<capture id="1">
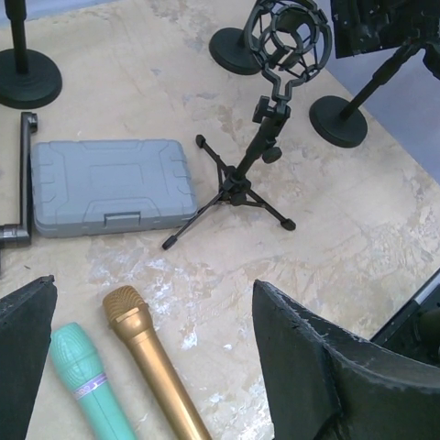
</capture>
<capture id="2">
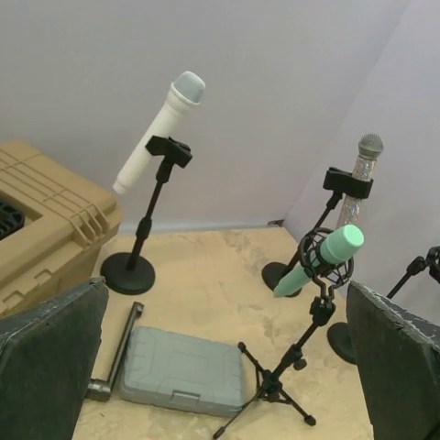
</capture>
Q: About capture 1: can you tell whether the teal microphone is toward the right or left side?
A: Left.
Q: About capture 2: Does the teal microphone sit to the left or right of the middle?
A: Right.
